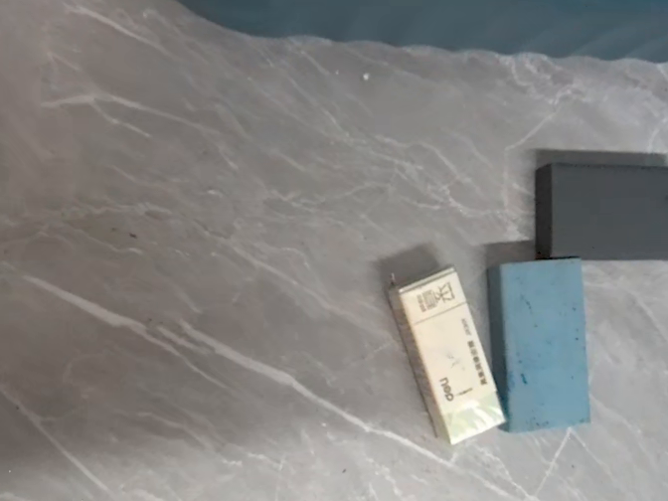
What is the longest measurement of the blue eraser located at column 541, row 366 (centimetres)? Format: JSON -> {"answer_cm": 4}
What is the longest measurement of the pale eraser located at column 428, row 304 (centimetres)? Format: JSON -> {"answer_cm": 4}
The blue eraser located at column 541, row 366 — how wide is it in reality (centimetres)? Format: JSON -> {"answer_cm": 3}
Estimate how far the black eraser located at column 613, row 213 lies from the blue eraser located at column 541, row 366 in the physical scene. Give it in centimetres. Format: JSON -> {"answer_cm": 5}
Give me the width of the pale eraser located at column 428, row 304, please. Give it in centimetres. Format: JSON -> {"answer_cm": 2}
